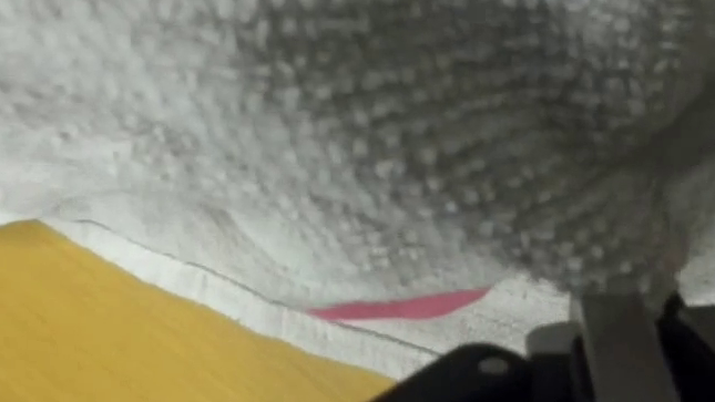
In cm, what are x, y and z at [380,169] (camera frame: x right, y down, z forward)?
(0.3, -0.4, 11.3)

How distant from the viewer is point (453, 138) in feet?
0.37

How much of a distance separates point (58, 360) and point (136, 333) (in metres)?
0.04

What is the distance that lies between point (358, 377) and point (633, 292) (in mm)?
156

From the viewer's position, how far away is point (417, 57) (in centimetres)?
11.1

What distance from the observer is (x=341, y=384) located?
0.27 metres

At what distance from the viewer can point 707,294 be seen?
19.1cm

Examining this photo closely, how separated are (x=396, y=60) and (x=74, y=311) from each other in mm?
233

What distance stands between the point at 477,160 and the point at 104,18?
0.172ft

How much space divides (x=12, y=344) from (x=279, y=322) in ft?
0.40

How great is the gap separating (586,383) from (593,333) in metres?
0.01

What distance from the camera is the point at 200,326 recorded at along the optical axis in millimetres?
289

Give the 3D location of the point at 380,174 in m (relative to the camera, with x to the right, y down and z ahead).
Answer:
(0.003, -0.004, 0.114)

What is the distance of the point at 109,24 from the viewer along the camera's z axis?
4.35 inches

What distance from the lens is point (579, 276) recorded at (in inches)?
4.84

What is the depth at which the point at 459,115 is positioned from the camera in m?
0.11

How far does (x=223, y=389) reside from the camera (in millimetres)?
298

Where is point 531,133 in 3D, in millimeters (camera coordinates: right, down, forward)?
(25, -10, 117)
